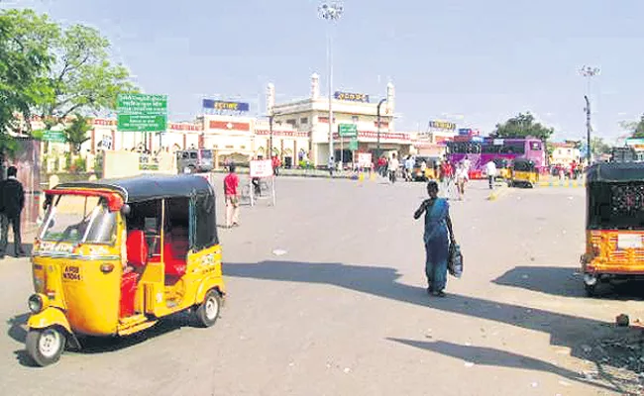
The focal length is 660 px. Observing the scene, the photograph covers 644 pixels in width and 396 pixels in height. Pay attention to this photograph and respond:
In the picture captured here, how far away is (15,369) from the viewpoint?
6285mm

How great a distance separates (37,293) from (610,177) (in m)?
7.96

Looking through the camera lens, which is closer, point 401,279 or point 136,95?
point 401,279

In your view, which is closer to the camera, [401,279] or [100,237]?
[100,237]

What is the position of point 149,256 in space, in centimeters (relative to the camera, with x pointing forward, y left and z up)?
(761, 201, -68)

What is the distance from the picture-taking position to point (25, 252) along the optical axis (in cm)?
1386

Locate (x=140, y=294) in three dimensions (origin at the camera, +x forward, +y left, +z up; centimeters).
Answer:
(726, 201, -107)

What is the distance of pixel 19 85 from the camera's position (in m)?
13.2

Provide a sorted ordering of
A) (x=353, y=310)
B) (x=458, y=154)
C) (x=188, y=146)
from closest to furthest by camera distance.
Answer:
(x=353, y=310) → (x=458, y=154) → (x=188, y=146)

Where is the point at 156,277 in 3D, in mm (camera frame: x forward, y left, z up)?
(7523, 1904, -915)

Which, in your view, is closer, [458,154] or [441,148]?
[458,154]

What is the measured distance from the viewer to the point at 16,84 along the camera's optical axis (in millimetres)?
13180

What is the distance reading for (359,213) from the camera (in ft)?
71.8

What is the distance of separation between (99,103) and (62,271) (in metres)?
40.6

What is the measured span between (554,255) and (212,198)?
8.57 m

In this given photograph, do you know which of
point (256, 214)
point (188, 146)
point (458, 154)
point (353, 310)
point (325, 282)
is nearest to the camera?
point (353, 310)

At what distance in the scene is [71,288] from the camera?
6.50 metres

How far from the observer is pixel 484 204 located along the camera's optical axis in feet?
82.8

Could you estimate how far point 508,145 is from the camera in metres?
48.0

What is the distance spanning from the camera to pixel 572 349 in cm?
714

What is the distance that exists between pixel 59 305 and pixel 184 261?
177 centimetres

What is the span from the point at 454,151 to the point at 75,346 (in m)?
45.5

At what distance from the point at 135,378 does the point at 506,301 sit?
19.0ft
